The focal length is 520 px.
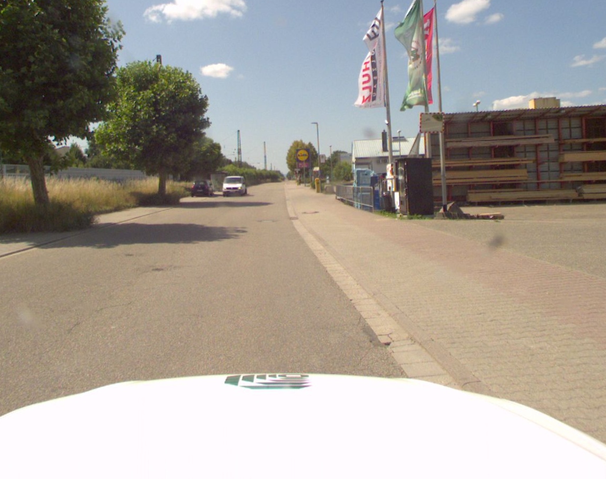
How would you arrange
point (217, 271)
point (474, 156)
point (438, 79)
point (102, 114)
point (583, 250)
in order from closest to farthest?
point (217, 271) < point (583, 250) < point (102, 114) < point (438, 79) < point (474, 156)

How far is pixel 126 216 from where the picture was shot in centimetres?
2274

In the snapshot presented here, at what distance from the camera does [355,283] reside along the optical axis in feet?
25.6

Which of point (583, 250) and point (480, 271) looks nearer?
point (480, 271)

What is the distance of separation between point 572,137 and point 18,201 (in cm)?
3265

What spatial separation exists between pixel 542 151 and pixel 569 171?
203 centimetres

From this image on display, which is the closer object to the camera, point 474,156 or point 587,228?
point 587,228

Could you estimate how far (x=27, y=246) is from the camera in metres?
12.1

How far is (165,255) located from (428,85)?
13.2m

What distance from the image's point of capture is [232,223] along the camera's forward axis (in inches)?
752

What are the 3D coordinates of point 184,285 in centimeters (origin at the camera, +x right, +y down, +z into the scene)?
(-181, 66, 769)

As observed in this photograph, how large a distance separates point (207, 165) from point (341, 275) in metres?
42.2

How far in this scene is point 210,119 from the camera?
34.3 meters

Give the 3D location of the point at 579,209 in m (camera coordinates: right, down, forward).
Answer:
(14.00, -1.65, 27.81)

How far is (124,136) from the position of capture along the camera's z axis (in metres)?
30.7

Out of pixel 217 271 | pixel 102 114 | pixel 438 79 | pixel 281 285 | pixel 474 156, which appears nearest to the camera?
pixel 281 285

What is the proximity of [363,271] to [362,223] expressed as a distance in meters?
8.21

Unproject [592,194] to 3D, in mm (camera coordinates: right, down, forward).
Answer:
(17576, -2877, 33213)

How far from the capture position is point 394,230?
46.4 feet

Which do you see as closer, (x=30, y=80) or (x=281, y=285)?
(x=281, y=285)

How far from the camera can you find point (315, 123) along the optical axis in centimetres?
4654

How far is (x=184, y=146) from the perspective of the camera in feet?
115

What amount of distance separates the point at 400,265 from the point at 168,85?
2796cm
